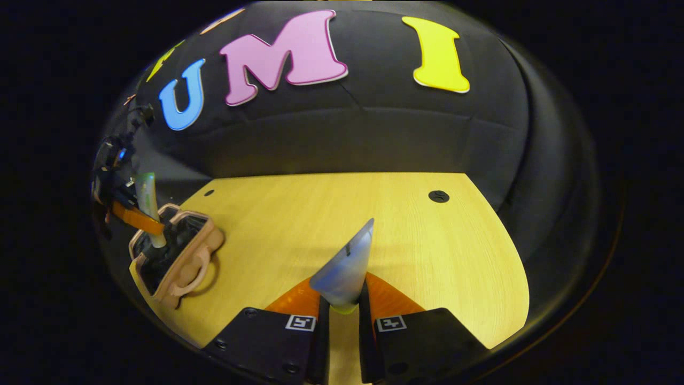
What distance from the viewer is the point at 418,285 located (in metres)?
0.211

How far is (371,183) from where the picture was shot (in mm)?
481

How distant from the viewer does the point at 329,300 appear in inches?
3.57

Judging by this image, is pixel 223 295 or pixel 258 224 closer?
pixel 223 295

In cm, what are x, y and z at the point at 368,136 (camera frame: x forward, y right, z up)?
(43.2, 7.0, 18.4)

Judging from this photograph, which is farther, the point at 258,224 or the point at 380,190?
the point at 380,190

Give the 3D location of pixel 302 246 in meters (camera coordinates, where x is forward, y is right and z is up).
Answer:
(0.319, -0.081, -0.112)

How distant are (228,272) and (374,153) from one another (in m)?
0.507

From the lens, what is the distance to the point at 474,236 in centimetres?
26.1

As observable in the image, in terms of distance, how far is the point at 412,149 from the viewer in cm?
43.6

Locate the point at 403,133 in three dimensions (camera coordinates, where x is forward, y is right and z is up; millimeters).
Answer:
(405, 159, 191)

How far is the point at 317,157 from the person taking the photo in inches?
20.33

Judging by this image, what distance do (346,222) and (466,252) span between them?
0.849ft

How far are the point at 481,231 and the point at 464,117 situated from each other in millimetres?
332

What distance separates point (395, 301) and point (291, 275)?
23.1 centimetres

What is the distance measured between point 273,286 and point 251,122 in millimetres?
504

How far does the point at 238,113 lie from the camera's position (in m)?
0.402

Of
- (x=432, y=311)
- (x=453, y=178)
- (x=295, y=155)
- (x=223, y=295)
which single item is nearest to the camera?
(x=432, y=311)

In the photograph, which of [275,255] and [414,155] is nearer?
[275,255]

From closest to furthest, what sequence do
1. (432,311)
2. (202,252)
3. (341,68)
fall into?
(432,311)
(202,252)
(341,68)

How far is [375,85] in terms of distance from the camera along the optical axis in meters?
0.323

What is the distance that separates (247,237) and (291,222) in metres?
0.121

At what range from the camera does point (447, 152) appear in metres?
0.417
